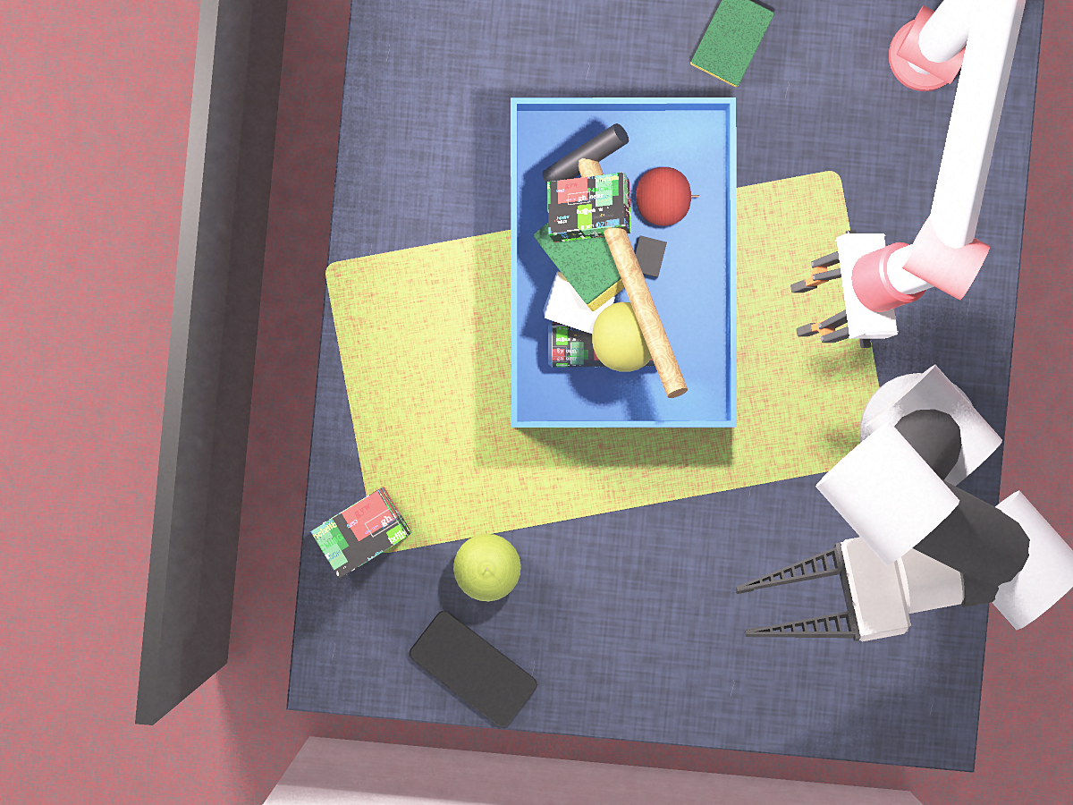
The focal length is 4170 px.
camera-nearest of the point at (268, 446) and the block at pixel (650, 255)	the block at pixel (650, 255)
the sponge at pixel (732, 39) distance from lens	4.90m
the box at pixel (588, 207) camera distance	4.79m
depth order the point at (280, 634) vs the point at (635, 324) - farther	the point at (280, 634)
Euclidean the box at pixel (588, 207)–the block at pixel (650, 255)	0.13m
range the sponge at pixel (732, 39) to the point at (1016, 385)	1.07m
the point at (29, 122) or the point at (926, 566) in front	the point at (926, 566)
